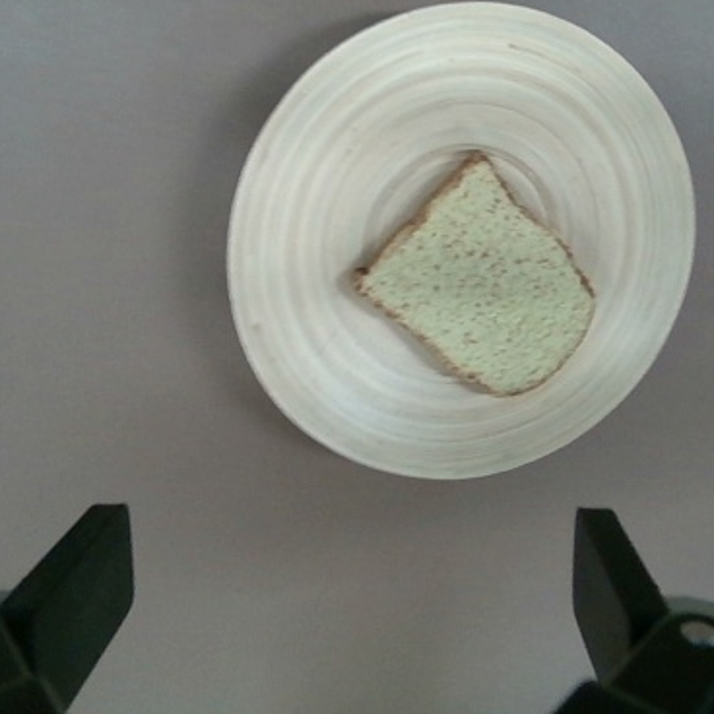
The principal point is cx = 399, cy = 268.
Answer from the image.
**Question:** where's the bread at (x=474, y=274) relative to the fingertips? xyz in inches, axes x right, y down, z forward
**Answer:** [2.3, -2.3, 12.7]

